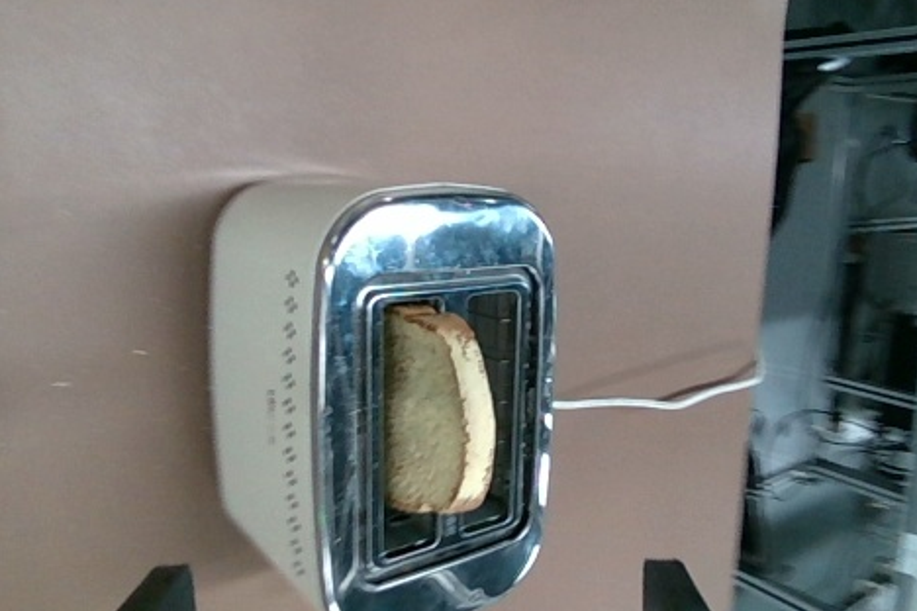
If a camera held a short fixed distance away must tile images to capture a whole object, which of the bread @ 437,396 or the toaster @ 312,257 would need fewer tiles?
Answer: the bread
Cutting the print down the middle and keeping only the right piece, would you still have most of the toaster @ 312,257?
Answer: no
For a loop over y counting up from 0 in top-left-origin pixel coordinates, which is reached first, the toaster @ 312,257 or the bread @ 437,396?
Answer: the toaster
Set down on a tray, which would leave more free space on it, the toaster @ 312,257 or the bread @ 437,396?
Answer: the bread
